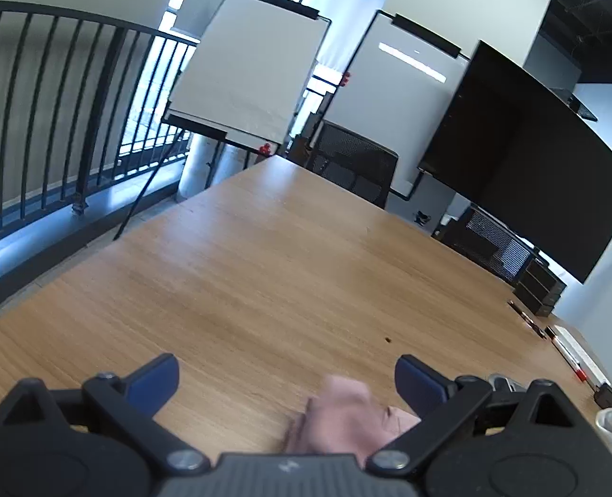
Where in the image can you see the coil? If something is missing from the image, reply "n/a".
n/a
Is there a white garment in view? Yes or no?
No
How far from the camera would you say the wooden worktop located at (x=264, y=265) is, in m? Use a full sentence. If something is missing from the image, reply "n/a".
From the viewpoint of this photo, the wooden worktop located at (x=264, y=265) is 0.353 m away.
